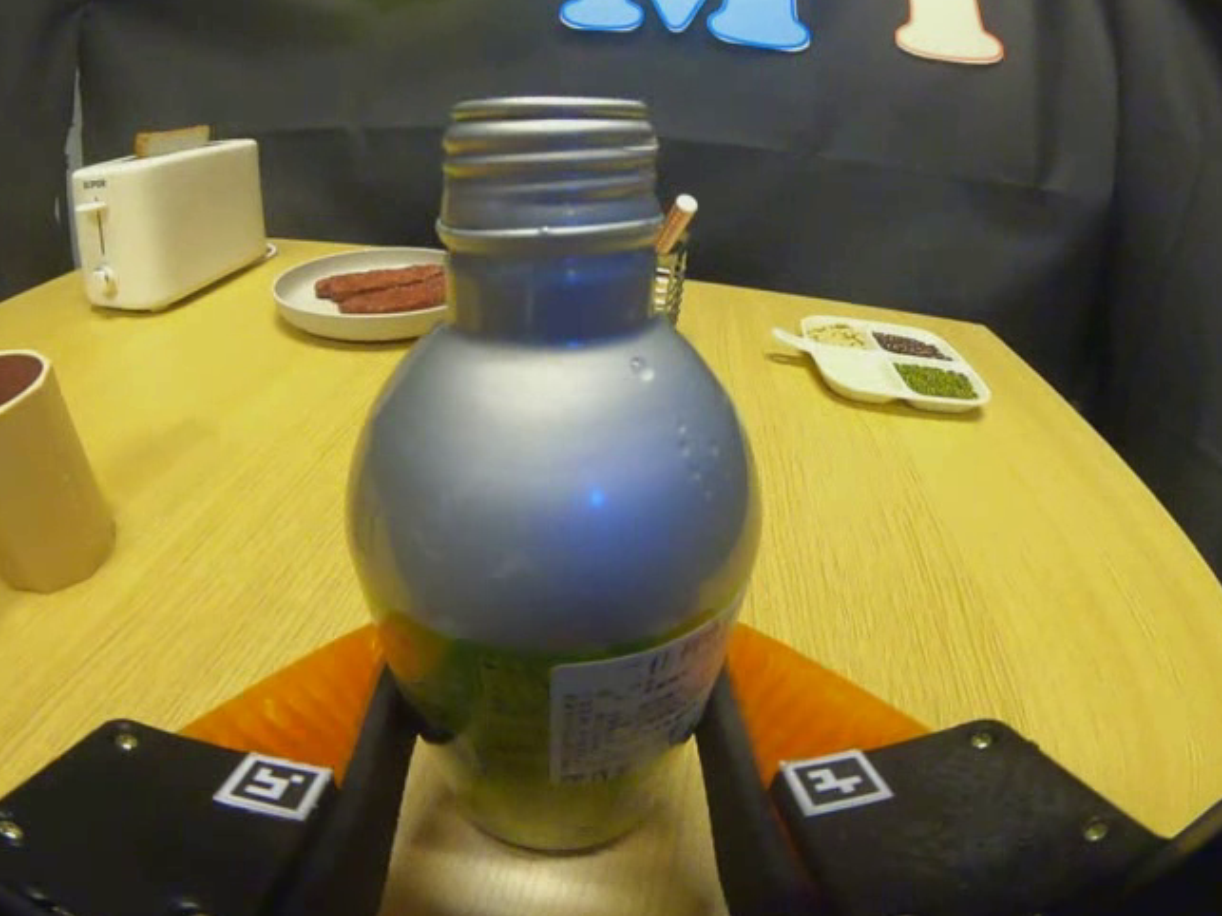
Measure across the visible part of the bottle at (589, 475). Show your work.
Actual span ≈ 5.5 cm
Edge pixels: (352, 475), (753, 475)
Span in the image = 753 − 352 = 401 px
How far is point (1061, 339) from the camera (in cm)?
66.3
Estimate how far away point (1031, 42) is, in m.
0.538
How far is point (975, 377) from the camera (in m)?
0.425
